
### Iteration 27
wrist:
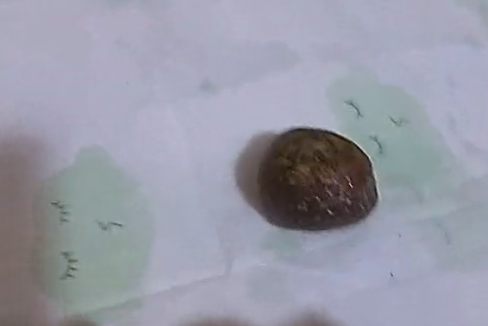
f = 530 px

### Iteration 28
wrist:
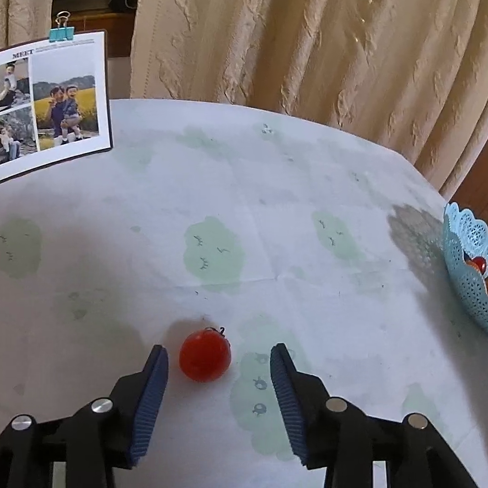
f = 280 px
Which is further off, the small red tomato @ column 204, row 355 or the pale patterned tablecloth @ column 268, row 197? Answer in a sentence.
For the small red tomato @ column 204, row 355 versus the pale patterned tablecloth @ column 268, row 197, the deeper object is the pale patterned tablecloth.
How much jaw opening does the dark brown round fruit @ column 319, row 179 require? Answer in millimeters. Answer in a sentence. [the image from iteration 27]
From the image, the width of the dark brown round fruit @ column 319, row 179 is estimated at 40 mm.
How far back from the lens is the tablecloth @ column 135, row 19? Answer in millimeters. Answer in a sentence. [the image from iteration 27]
Relative to the camera, the tablecloth @ column 135, row 19 sits at a depth of 240 mm.
